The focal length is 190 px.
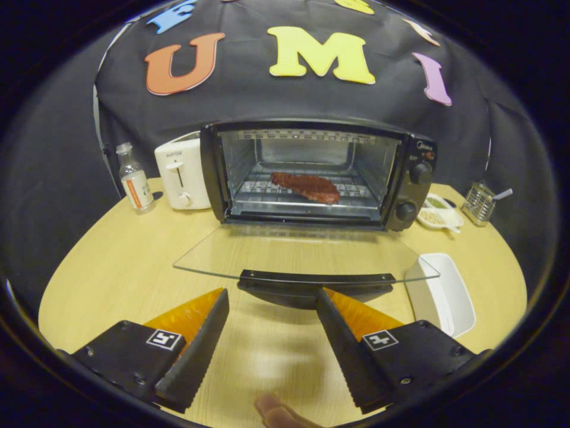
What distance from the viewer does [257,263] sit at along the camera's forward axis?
0.26 metres

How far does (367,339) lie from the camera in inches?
2.51

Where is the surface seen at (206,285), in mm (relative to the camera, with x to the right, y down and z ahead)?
(-101, 107, 220)

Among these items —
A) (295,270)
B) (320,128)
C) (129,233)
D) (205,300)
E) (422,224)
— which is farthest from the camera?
(422,224)

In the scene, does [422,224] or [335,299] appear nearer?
[335,299]

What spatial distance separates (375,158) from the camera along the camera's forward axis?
30.0 centimetres

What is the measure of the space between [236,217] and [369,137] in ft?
0.80

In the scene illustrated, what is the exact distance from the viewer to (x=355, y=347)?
0.06m

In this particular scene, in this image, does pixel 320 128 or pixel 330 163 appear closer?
pixel 320 128

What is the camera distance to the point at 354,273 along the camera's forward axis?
246 mm

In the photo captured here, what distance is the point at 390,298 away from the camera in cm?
20.4

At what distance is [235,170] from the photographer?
1.013 ft

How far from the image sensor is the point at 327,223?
30.3 cm

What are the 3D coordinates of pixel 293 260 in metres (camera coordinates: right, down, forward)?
(0.012, 0.078, 0.271)

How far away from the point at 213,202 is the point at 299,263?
6.65 inches

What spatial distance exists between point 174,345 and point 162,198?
1.616 feet

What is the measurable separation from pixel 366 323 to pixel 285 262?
0.19 metres

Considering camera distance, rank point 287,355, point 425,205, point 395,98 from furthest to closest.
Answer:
point 395,98
point 425,205
point 287,355

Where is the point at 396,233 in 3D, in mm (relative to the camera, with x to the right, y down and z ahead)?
(217, 42, 325)

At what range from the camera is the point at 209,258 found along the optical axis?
264 millimetres

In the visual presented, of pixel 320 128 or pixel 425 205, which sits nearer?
pixel 320 128

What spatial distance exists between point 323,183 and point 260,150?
0.22 meters

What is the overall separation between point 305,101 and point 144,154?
1.922ft
